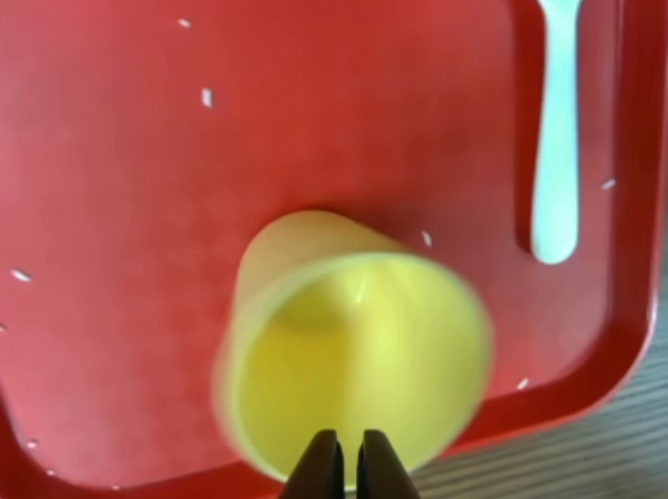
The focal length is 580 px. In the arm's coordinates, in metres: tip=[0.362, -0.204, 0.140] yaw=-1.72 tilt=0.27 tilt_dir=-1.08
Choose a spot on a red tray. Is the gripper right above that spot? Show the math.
Red tray: pixel (42, 160)
Going straight down, the gripper lands at: (276, 239)
Offset right in the picture: about -0.082 m
Offset up in the picture: about 0.031 m
Picture right, in the arm's axes = (cos(yaw), sin(yaw)) = (cos(-1.72), sin(-1.72)) = (-0.149, -0.989)
Picture up, in the arm's axes = (-sin(yaw), cos(yaw)) = (0.989, -0.149)
Move = offset right * picture right + offset up * picture up = -0.082 * (-0.149, -0.989) + 0.031 * (0.989, -0.149) = (0.043, 0.076) m
New position = tip + move = (0.362, -0.204) + (0.043, 0.076) = (0.405, -0.128) m
Length of the move = sqrt(0.043^2 + 0.076^2) = 0.087 m
Lined up (within 0.02 m)? 0.087 >= 0.02, so no
